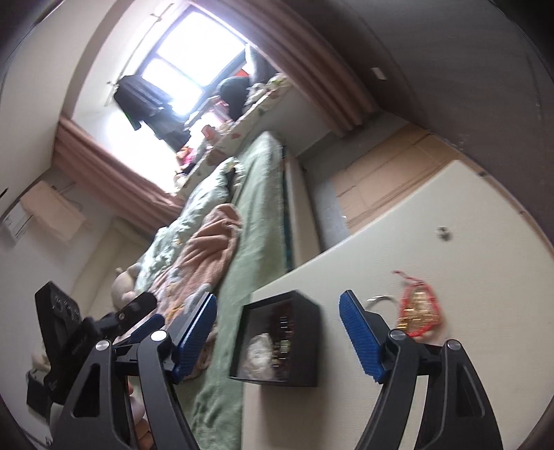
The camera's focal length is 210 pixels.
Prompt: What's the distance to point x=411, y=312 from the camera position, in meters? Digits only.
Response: 0.181

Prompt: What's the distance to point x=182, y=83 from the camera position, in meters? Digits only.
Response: 1.974

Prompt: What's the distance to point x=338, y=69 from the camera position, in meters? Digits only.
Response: 1.100

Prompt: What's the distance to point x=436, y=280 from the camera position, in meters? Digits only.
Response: 0.177

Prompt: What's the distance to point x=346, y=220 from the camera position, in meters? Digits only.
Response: 1.016

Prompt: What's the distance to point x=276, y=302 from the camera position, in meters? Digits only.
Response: 0.274

